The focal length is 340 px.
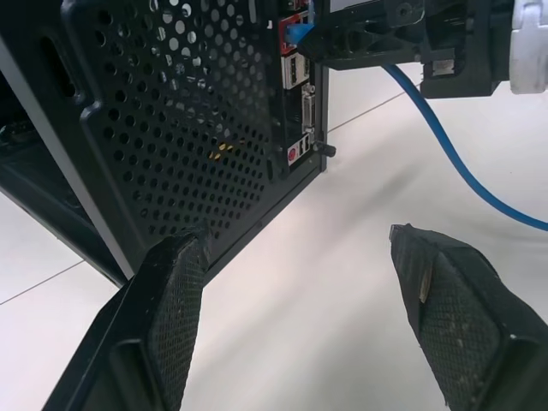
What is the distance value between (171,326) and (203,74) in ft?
0.422

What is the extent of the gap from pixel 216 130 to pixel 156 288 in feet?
0.422

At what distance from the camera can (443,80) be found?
0.143m

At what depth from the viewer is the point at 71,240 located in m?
0.250

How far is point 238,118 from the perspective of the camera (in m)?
0.193

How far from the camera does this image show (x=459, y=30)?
0.434 feet

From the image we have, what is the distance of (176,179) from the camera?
170 mm

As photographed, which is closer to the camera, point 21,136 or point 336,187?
point 336,187

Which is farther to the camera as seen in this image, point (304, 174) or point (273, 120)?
point (304, 174)

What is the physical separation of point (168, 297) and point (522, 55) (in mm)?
143

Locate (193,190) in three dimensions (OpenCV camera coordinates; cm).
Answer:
(-4.4, -0.9, 18.5)

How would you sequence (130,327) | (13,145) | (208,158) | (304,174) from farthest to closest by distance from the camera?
(13,145) > (304,174) > (208,158) > (130,327)

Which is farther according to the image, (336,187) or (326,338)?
(336,187)

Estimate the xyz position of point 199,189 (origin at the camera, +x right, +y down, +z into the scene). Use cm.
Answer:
(-4.1, -0.9, 18.5)

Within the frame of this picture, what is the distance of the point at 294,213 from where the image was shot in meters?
0.267

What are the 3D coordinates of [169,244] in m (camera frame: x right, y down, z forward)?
(-0.026, 0.009, 0.084)

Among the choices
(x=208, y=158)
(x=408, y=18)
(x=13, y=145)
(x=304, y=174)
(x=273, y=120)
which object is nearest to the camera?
(x=408, y=18)

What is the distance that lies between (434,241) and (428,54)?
0.324 ft

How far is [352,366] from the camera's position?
17.2cm

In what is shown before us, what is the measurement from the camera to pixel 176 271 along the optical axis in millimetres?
73

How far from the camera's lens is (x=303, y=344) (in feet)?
0.607

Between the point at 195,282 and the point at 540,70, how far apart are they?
0.139 meters
